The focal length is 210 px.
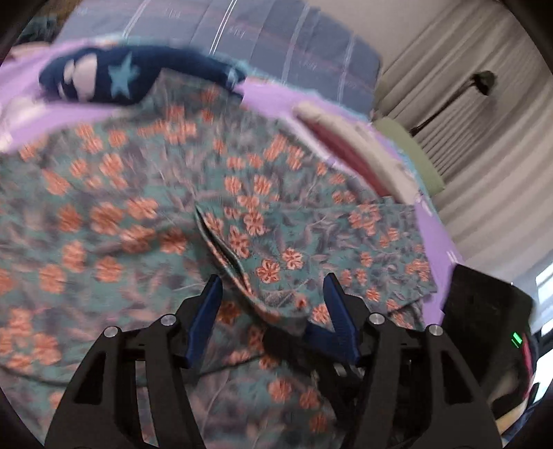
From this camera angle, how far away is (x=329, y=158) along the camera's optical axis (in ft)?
1.008

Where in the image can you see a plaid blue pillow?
[277, 38]

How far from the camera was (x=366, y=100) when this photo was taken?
36.02 inches

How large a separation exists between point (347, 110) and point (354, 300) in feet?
3.349

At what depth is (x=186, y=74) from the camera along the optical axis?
0.565 feet

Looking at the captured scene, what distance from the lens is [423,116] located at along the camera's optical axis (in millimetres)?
961

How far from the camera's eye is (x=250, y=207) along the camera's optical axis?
17.1cm

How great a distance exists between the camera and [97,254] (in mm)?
91

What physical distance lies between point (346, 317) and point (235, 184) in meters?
0.135

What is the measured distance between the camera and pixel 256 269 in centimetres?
14.4

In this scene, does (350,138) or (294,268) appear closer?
(294,268)

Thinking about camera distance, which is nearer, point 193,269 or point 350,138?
point 193,269

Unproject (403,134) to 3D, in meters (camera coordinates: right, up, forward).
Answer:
(0.730, 0.513, 0.966)

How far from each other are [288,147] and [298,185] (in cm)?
5.6

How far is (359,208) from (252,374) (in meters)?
0.212

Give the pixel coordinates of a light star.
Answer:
(114,79)

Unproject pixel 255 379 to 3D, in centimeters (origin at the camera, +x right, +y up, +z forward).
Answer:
(-1.1, -8.9, 9.9)

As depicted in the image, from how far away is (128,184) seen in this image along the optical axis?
122 millimetres

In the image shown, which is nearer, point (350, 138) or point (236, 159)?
point (236, 159)
